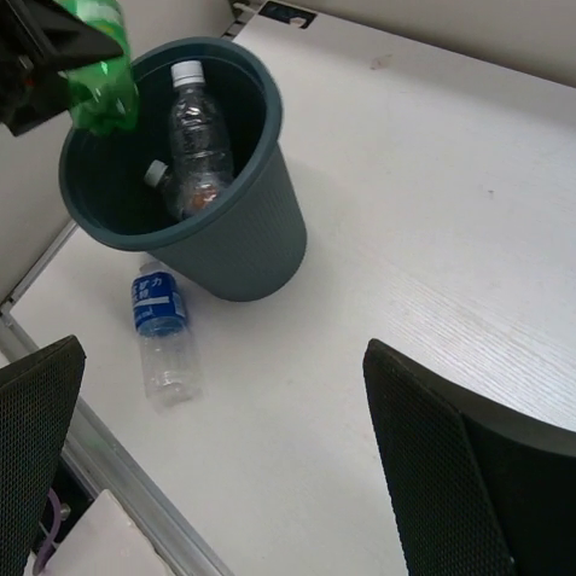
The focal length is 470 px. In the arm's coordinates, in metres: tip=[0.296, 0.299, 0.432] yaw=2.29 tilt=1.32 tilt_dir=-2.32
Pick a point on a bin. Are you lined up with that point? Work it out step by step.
Bin: at (239, 249)
Spot straight below the gripper: (376, 455)
Gap right in the image: about -0.097 m
Gap up in the image: about 0.187 m
Image right, in the arm's axes = (cos(yaw), sin(yaw)) = (cos(2.29), sin(2.29)) = (-0.659, 0.752)
Image up, in the arm's axes = (-sin(yaw), cos(yaw)) = (-0.752, -0.659)
Move = gap right * image right + gap up * image up = -0.097 * (-0.659, 0.752) + 0.187 * (-0.752, -0.659) = (-0.077, -0.196) m
Goal = tip + move = (0.296, 0.299) + (-0.077, -0.196) = (0.219, 0.103) m
Distance to move = sqrt((-0.077)^2 + (-0.196)^2) = 0.211 m
Lined up (within 0.02 m)? 0.211 >= 0.02, so no
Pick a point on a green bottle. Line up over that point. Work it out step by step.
Green bottle: at (103, 89)
Spot straight below the gripper: (376, 455)
Gap right in the image: about -0.173 m
Gap up in the image: about 0.293 m
Image right, in the arm's axes = (cos(yaw), sin(yaw)) = (cos(2.29), sin(2.29)) = (-0.659, 0.752)
Image up, in the arm's axes = (-sin(yaw), cos(yaw)) = (-0.752, -0.659)
Move = gap right * image right + gap up * image up = -0.173 * (-0.659, 0.752) + 0.293 * (-0.752, -0.659) = (-0.106, -0.323) m
Goal = tip + move = (0.296, 0.299) + (-0.106, -0.323) = (0.190, -0.024) m
Distance to move = sqrt((-0.106)^2 + (-0.323)^2) = 0.340 m
Lined up to begin with (within 0.02 m)? 0.340 >= 0.02, so no
